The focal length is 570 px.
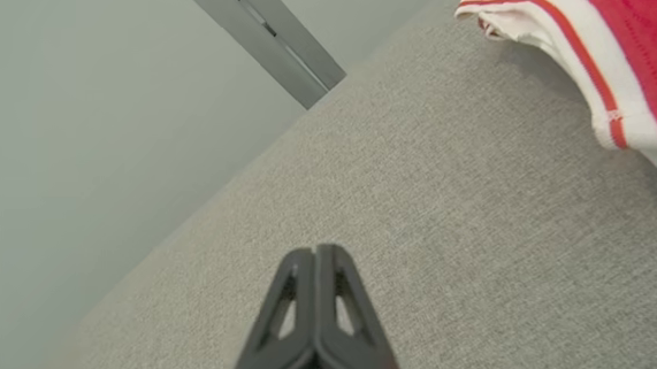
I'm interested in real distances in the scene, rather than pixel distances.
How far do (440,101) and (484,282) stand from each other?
5.08 inches

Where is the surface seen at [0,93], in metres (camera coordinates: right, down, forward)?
(-0.417, -0.116, 0.710)

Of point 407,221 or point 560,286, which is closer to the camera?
point 560,286

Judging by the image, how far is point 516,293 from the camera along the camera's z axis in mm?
211

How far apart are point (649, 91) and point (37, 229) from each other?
82.7cm

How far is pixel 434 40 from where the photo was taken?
1.243 ft

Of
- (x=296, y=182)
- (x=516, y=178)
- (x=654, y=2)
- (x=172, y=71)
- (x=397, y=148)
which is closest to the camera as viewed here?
(x=654, y=2)

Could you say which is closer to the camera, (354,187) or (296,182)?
(354,187)

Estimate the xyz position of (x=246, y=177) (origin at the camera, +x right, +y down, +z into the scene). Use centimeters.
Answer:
(-6.5, -0.5, 45.5)

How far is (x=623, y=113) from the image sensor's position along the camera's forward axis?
0.607 ft

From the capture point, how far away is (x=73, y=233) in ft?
2.709

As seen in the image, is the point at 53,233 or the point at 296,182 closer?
the point at 296,182

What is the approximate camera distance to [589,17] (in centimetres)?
20.1

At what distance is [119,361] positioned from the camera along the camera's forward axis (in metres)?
0.389

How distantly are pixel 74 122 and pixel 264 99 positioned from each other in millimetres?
253

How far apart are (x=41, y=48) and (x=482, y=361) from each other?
2.219 ft

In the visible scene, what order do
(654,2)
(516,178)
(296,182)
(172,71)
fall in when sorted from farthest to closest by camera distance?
1. (172,71)
2. (296,182)
3. (516,178)
4. (654,2)

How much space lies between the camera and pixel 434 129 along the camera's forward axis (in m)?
0.306

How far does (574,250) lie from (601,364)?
1.73 inches

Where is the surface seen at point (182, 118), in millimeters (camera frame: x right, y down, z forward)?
(-195, -87, 762)

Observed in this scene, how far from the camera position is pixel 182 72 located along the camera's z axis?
733 mm

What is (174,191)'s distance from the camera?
0.813m

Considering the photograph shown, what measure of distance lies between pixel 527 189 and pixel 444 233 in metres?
0.039
